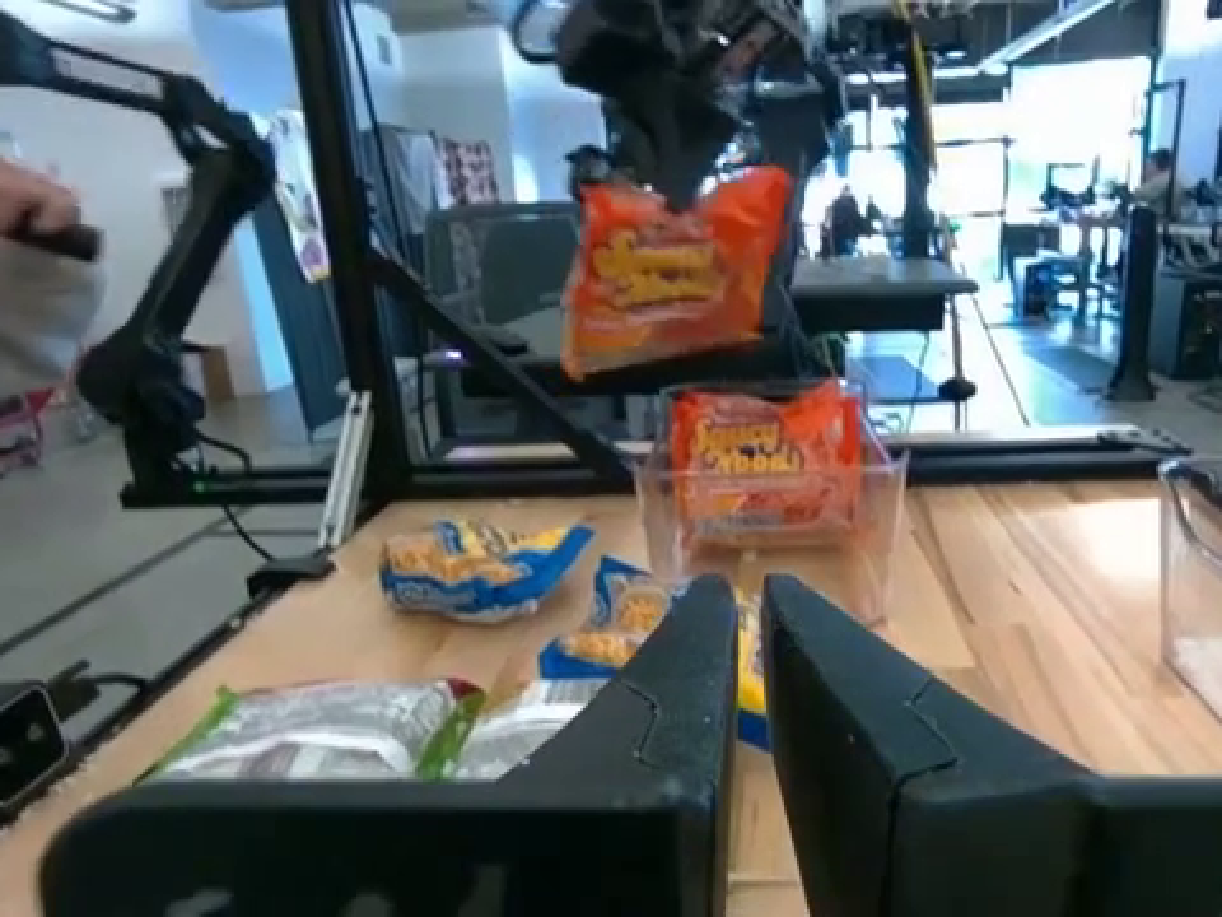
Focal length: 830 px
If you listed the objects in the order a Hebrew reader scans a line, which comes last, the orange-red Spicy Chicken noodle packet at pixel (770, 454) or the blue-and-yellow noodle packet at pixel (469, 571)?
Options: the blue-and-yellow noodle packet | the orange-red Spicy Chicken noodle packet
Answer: the blue-and-yellow noodle packet
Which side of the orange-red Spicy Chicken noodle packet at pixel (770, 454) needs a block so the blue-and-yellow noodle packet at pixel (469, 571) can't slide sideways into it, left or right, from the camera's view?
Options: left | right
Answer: left
